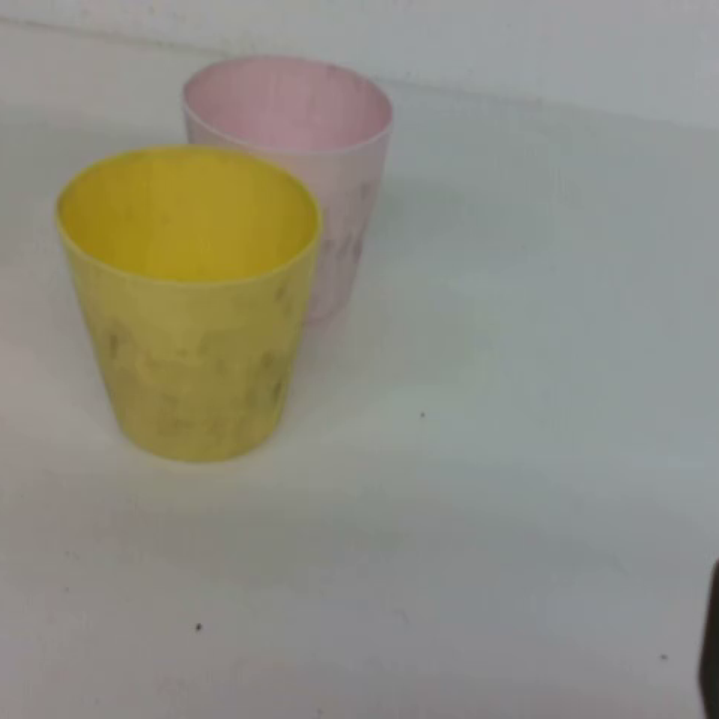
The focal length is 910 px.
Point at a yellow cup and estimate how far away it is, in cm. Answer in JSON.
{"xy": [193, 297], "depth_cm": 24.7}
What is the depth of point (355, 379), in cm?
35.2
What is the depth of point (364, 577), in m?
0.284
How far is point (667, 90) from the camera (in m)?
0.565
